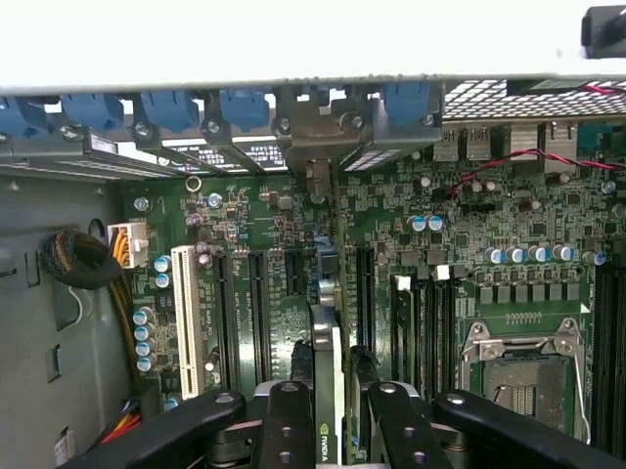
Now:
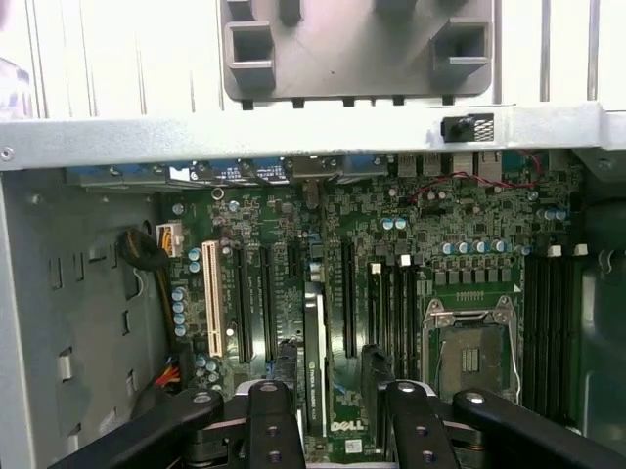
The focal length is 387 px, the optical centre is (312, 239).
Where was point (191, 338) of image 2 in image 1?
[159, 373]
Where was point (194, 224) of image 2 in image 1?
[163, 223]
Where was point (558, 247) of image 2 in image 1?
out of view
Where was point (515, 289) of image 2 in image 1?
[583, 310]
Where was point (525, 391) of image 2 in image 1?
[595, 440]
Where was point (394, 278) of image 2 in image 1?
[426, 296]
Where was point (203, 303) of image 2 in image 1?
[175, 328]
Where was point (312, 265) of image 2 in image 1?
[322, 282]
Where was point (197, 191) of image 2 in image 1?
[165, 181]
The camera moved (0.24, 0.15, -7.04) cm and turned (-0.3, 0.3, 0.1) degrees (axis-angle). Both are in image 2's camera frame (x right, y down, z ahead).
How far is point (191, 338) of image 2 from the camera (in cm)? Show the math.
Match in image 1: (159, 373)
Lens distortion: small
Corrected for the turn = (159, 373) rotated by (0.3, -0.3, -0.1) degrees = (157, 371)
Disparity in x = 157 - 191 = -34 px
Pixels from centre = 157 - 312 = -155 px
Depth = (focal length * move right - pixels from centre * move ahead) / disparity = (387 * 0.24 - (-155) * (-7.04)) / (-34) = (92.88 - 1091.2) / (-34) = -998.32 / (-34) = 29.4 cm
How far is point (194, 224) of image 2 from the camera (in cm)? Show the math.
Match in image 1: (163, 223)
Lens distortion: small
Corrected for the turn = (163, 223) rotated by (0.3, -0.3, -0.1) degrees = (161, 221)
Disparity in x = 161 - 194 = -33 px
Pixels from centre = 161 - 312 = -151 px
Depth = (focal length * move right - pixels from centre * move ahead) / disparity = (387 * 0.24 - (-151) * (-7.04)) / (-33) = (92.88 - 1063.04) / (-33) = -970.16 / (-33) = 29.4 cm
